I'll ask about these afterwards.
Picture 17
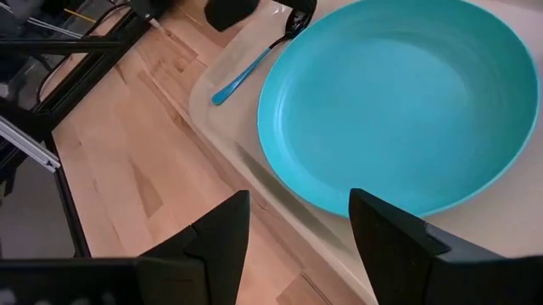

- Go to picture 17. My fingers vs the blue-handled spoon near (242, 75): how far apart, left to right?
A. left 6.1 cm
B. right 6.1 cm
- A. left 6.1 cm
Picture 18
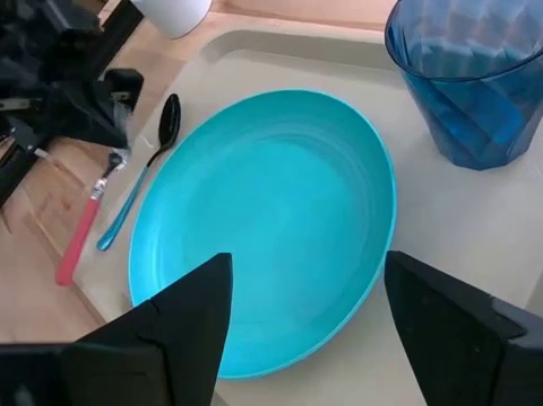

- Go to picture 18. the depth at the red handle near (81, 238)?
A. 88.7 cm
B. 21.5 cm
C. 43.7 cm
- C. 43.7 cm
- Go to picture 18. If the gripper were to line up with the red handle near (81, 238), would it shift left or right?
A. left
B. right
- A. left
